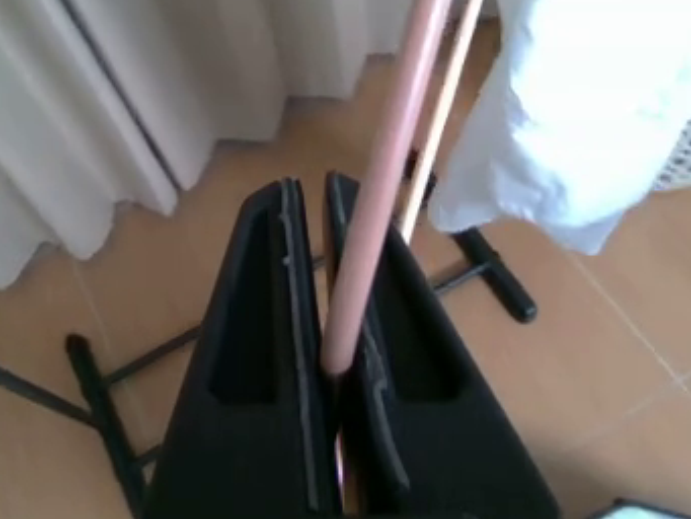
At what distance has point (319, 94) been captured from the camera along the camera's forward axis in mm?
1373

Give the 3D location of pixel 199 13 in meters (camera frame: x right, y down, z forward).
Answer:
(-0.227, -0.385, 1.000)

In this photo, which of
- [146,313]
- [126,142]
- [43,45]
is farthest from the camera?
[146,313]

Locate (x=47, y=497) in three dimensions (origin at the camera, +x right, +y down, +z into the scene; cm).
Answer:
(-52.9, 42.4, 114.0)

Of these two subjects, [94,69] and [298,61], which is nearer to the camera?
[94,69]

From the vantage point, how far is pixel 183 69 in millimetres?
1120

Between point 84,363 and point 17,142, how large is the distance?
43.7 cm

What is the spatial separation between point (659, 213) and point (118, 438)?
3.455ft

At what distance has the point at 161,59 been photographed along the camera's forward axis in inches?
41.15

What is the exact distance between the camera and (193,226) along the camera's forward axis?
4.332ft

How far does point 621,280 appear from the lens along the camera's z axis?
48.73 inches

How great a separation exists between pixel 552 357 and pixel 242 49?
2.437 feet

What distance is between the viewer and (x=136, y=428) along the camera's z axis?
117.2 cm

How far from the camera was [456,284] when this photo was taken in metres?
1.24

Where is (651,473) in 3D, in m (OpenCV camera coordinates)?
(0.472, 0.332, 1.118)

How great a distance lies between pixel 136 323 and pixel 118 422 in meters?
0.19

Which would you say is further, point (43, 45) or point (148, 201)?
point (148, 201)

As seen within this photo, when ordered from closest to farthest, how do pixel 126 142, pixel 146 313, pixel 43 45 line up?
pixel 43 45 → pixel 126 142 → pixel 146 313

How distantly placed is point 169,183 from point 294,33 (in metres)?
0.37

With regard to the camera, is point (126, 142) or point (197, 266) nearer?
point (126, 142)

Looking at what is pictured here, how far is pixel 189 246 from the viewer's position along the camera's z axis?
130.3cm

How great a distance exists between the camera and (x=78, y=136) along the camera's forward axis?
108.1cm

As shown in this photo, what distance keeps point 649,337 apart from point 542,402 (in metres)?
0.22
